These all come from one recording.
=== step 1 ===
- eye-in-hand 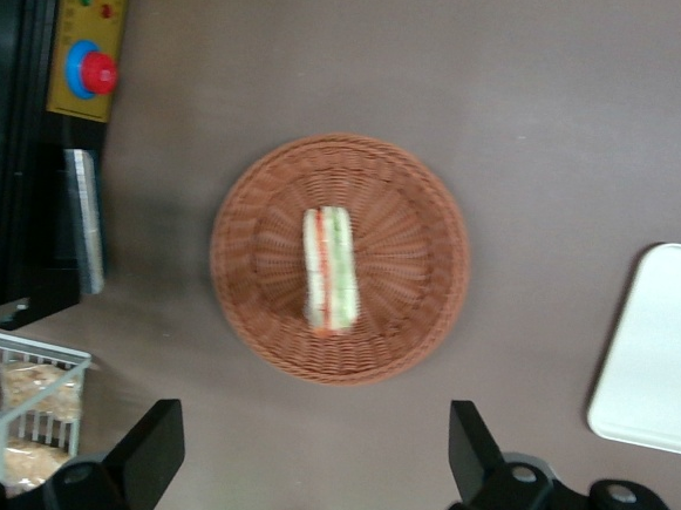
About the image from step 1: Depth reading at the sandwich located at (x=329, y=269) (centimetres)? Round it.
49 cm
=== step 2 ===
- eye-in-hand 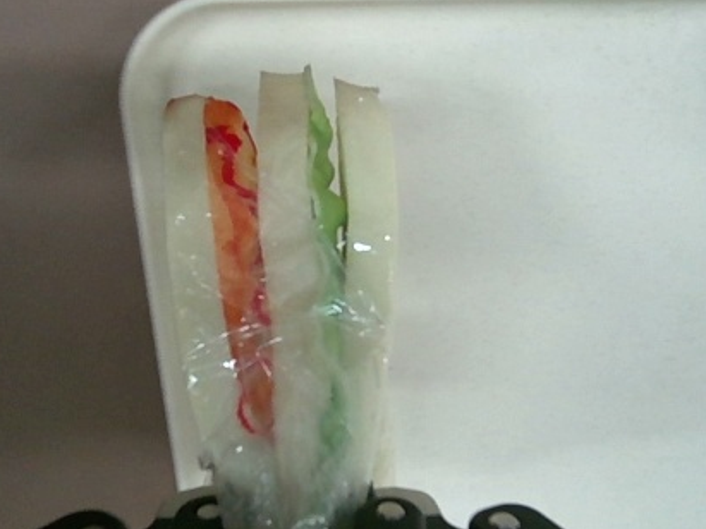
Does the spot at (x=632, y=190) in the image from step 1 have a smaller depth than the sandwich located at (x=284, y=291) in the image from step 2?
no
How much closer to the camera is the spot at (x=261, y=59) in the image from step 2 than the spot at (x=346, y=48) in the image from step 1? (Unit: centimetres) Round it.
31 cm
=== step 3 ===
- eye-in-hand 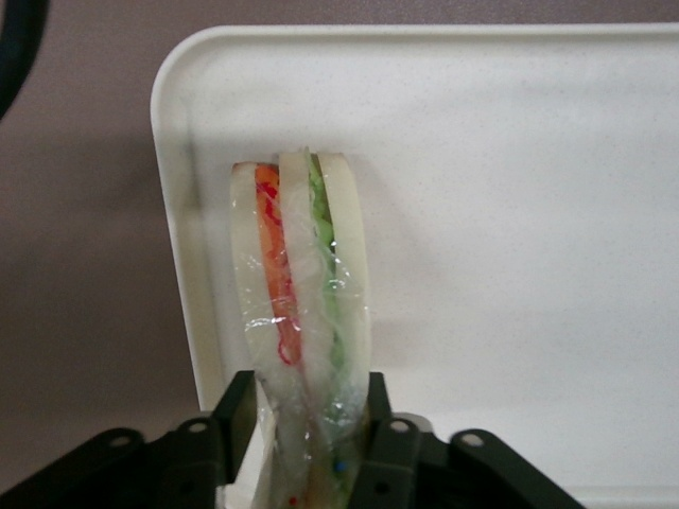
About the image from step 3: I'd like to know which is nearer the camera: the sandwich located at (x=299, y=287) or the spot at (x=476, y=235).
the sandwich located at (x=299, y=287)
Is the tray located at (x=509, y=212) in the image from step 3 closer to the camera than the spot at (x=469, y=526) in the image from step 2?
no
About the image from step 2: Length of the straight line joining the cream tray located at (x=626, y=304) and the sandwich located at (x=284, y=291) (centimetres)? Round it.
16 cm
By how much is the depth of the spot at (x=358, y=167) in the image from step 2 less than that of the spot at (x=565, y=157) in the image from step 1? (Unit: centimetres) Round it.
38 cm
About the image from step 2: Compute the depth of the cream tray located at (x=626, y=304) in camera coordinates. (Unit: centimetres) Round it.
24 cm
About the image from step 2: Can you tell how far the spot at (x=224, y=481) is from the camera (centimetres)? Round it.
13 cm
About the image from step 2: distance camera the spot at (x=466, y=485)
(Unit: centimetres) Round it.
27 cm
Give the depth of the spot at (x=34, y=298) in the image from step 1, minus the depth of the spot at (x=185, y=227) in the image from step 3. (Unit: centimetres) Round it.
31 cm
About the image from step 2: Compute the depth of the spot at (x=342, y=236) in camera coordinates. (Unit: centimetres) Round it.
14 cm
